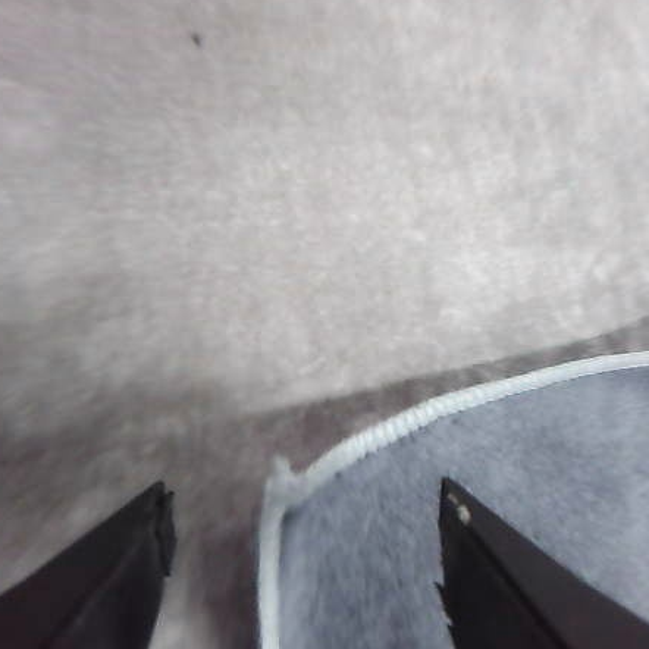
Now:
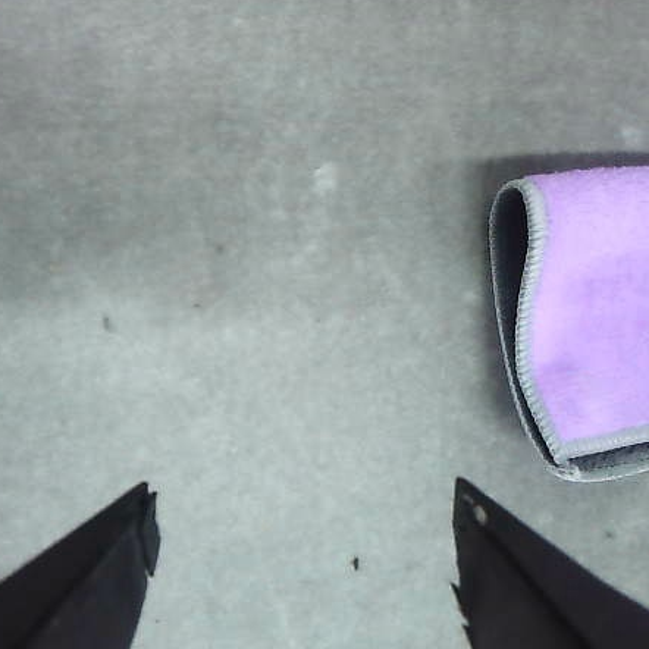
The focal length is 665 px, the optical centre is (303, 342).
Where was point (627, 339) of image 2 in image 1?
out of view
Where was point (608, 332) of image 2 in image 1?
out of view
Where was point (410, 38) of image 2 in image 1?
out of view
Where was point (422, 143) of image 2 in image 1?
out of view
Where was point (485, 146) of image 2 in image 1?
out of view
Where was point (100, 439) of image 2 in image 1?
out of view
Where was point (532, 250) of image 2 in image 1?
out of view
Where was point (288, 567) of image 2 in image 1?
out of view
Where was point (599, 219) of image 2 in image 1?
out of view
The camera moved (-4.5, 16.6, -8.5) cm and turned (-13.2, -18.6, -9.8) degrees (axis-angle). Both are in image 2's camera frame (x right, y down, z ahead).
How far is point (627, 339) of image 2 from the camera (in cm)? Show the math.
Same point in image 1: out of view, so can't triangulate
Estimated depth ≈ 26.0 cm
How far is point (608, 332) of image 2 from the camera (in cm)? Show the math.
Same point in image 1: out of view, so can't triangulate
Estimated depth ≈ 25.6 cm
